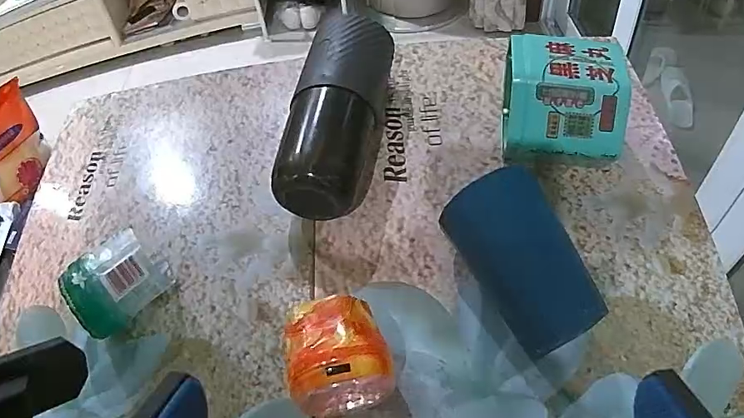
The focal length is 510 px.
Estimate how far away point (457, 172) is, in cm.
43.0
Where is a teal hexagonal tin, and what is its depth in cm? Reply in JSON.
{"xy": [565, 100], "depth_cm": 35.6}
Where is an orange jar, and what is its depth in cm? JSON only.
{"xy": [337, 353], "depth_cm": 27.8}
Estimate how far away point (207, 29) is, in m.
1.716
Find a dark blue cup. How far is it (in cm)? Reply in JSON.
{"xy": [522, 271], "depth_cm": 31.7}
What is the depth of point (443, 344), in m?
0.349
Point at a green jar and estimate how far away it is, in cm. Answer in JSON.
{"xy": [110, 287], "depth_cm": 31.7}
